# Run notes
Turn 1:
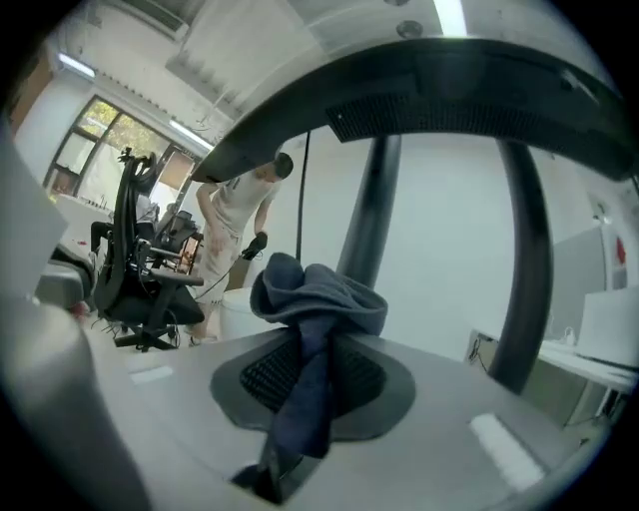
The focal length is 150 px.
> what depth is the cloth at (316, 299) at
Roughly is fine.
4 in
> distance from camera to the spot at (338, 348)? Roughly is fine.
3 in
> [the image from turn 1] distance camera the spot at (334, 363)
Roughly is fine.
4 in
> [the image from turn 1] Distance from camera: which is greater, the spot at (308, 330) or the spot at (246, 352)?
the spot at (308, 330)
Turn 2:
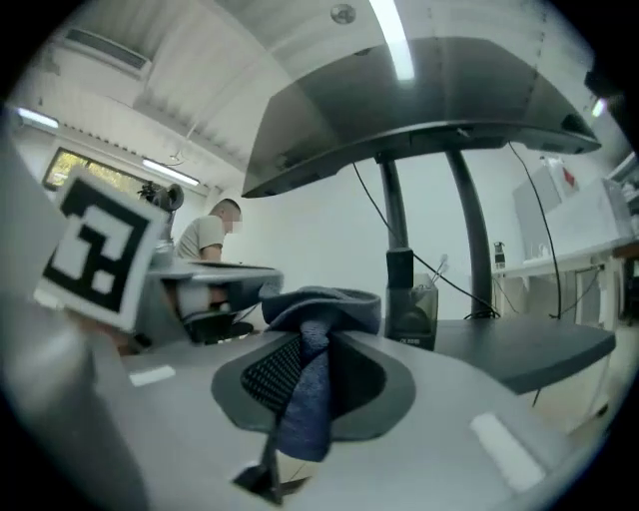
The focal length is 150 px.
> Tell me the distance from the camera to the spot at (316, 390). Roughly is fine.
3 in
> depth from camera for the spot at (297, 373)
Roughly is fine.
4 in
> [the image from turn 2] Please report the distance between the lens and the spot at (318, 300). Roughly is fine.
4 in
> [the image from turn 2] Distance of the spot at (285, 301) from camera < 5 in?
yep
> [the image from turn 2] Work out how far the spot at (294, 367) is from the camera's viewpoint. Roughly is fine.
3 in
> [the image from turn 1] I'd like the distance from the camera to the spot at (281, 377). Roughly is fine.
3 in
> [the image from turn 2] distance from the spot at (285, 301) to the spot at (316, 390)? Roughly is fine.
3 in
